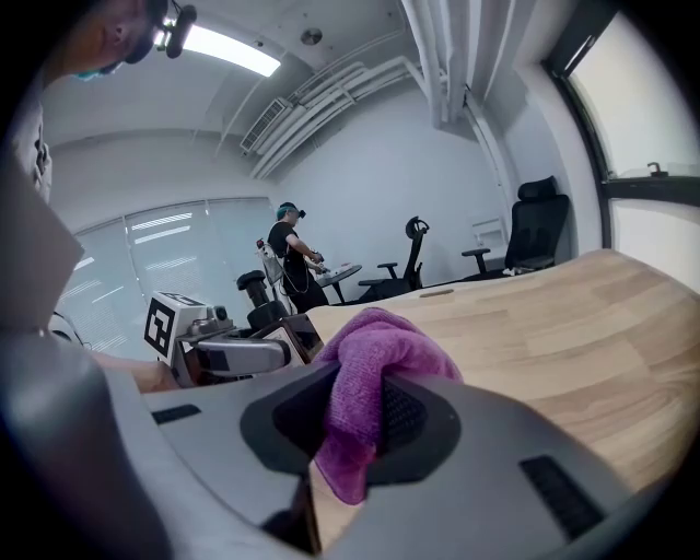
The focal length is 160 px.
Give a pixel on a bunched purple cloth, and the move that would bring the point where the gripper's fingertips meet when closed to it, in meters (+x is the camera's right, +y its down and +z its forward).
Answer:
[366,376], offset (0.014, -0.004, -0.029)

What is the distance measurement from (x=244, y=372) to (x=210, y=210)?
8.787 feet

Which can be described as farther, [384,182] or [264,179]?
[264,179]

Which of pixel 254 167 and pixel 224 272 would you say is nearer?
pixel 224 272

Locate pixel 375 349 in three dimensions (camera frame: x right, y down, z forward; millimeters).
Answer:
(12, 37, 84)

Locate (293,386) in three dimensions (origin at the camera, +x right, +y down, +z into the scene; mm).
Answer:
(-27, 49, 66)

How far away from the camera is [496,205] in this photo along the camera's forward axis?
1.406 meters

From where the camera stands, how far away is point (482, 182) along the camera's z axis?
139.3 centimetres

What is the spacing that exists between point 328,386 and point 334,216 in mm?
2512

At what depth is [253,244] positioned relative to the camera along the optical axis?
2.244 m

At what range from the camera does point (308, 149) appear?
7.105 feet

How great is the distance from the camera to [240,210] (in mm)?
2104

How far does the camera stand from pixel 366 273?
8.003 feet

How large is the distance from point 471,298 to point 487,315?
0.104m

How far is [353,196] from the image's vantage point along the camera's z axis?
7.008 feet

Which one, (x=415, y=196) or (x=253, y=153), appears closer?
(x=415, y=196)

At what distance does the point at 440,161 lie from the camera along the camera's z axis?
5.014 feet

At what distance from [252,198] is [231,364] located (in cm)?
297.5
